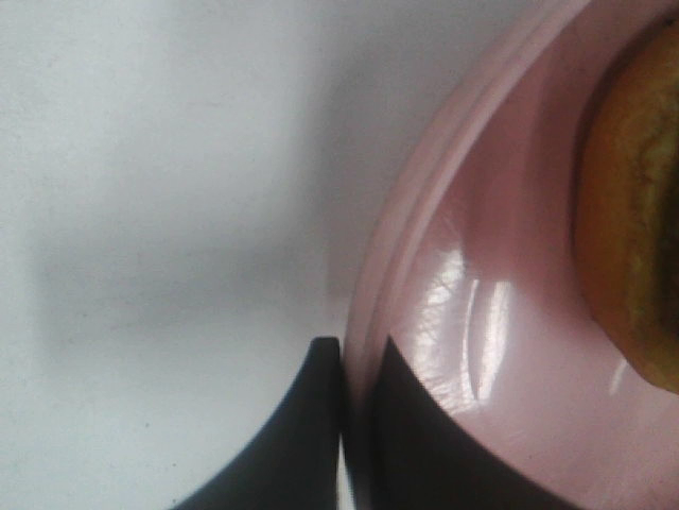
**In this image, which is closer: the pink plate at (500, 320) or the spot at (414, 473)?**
The spot at (414, 473).

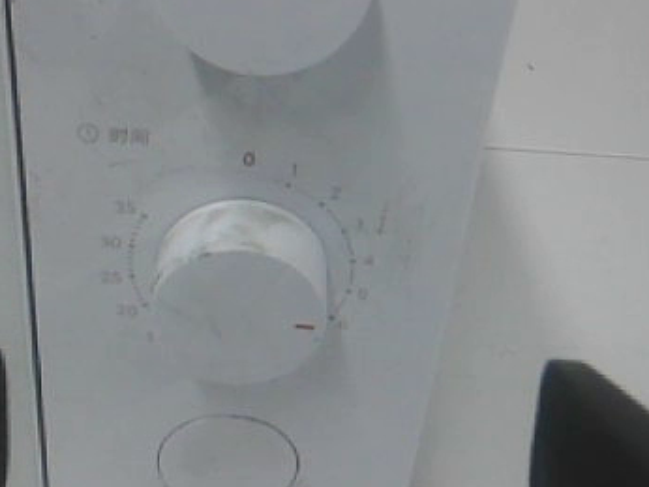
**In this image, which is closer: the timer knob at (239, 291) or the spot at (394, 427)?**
The timer knob at (239, 291).

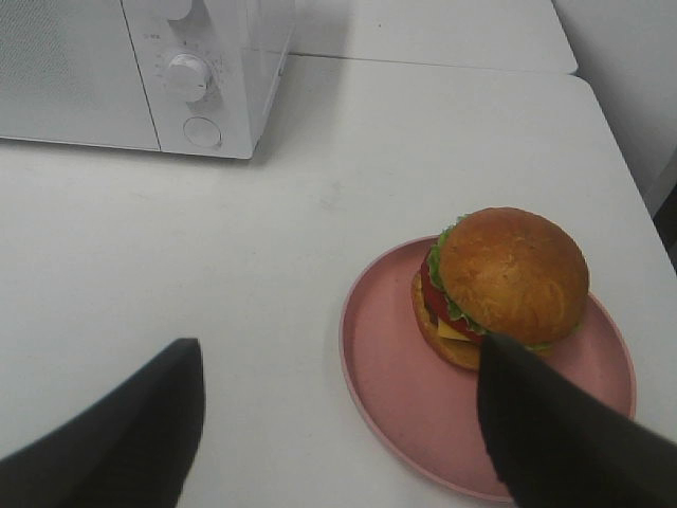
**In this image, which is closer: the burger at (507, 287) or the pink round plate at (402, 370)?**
The burger.

